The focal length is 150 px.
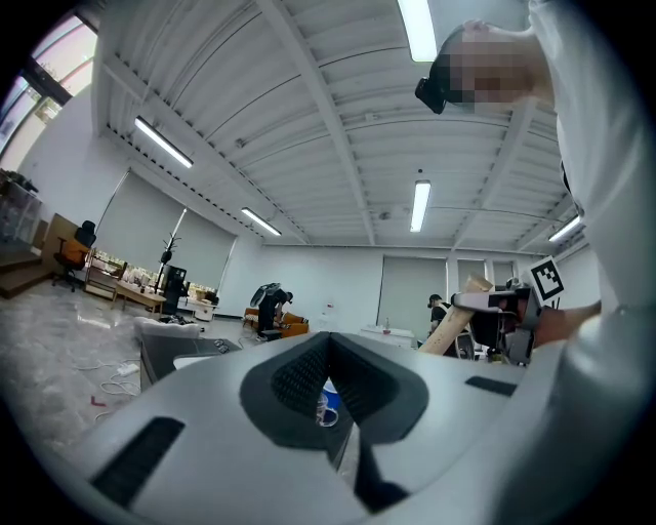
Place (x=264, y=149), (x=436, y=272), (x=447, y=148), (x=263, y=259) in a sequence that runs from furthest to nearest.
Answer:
(x=263, y=259) → (x=436, y=272) → (x=264, y=149) → (x=447, y=148)

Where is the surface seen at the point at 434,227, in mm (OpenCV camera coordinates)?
(2205, -680, 2826)

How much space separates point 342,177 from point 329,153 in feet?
1.533

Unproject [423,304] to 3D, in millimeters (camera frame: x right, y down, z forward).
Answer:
(2226, 1030, 3199)

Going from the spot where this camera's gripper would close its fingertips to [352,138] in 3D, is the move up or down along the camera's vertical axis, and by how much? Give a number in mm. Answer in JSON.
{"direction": "up", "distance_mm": 1488}

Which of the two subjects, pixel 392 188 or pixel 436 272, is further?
pixel 436 272

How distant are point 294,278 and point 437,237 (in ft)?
12.822

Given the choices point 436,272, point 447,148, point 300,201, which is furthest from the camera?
point 436,272

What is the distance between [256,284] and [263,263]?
769 mm

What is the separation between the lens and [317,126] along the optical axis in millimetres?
1467

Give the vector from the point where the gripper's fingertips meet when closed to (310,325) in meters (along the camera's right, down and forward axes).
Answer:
(-0.470, 1.654, 3.711)

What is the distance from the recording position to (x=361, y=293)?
12.229ft

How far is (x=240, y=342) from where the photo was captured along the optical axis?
8.340ft

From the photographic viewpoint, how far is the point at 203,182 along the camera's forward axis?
2646mm

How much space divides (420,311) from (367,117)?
3.712 m

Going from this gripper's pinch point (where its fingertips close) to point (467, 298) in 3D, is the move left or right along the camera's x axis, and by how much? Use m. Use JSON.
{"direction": "right", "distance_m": 0.217}

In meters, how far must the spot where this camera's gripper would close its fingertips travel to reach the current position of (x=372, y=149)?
2.152

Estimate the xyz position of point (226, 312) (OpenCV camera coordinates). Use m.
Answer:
(-3.122, 1.612, 4.128)

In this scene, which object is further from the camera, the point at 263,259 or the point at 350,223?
the point at 263,259

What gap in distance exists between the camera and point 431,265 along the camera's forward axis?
11.185 feet

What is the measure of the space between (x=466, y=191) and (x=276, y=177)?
120.44 inches

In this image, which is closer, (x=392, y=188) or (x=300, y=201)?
(x=392, y=188)

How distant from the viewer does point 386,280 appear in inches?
145.20

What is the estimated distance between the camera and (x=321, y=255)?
4.457 metres

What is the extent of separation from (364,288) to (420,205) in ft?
7.802

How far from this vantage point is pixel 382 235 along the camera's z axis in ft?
11.960

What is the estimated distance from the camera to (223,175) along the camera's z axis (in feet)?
7.889
